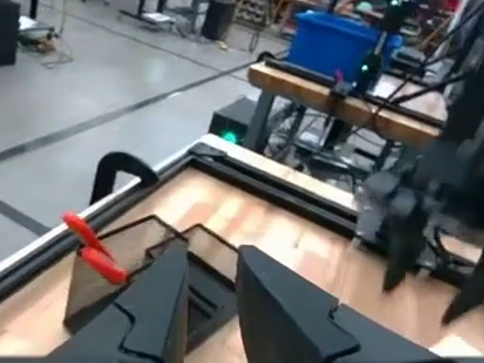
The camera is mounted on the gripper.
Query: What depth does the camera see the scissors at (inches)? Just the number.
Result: 13.1
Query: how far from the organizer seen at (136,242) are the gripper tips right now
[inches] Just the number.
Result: 13.7
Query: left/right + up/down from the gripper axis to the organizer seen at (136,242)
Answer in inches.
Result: left 2.1, down 5.8
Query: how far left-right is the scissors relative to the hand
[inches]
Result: left 2.8
